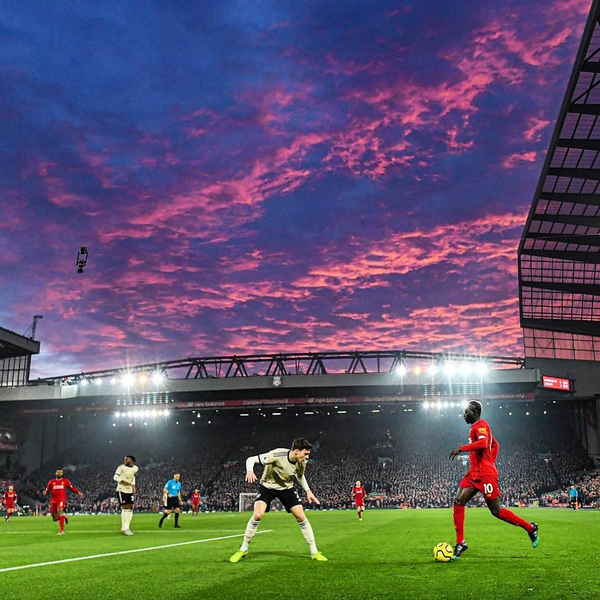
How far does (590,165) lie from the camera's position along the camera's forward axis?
43.2 metres

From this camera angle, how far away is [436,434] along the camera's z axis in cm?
6500

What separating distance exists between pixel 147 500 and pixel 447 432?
32507mm

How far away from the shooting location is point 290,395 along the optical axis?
61.2m

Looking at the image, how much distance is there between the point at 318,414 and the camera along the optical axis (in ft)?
225

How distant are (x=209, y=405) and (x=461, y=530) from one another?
178ft

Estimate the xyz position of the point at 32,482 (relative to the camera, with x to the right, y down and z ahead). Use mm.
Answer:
(-28469, 19460, 63312)

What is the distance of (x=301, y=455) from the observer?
31.8 ft

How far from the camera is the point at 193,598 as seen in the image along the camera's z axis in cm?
627

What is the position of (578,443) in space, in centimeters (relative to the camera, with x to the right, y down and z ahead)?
(2753, 1421, 5875)

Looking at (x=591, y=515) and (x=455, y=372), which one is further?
(x=455, y=372)

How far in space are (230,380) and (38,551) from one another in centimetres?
4722

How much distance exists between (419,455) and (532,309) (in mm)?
19919

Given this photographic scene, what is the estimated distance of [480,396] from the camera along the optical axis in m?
57.7

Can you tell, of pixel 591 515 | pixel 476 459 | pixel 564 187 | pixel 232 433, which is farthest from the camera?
pixel 232 433

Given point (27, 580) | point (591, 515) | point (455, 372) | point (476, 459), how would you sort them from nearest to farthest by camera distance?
point (27, 580) < point (476, 459) < point (591, 515) < point (455, 372)

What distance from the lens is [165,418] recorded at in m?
69.2

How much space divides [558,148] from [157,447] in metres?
52.5

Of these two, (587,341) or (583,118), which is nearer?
(583,118)

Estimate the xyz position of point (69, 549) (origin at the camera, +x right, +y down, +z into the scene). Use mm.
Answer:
(-4929, 5339, 12734)

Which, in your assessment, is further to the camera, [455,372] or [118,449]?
[118,449]

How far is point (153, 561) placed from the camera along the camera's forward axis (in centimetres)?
978

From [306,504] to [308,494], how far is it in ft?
145
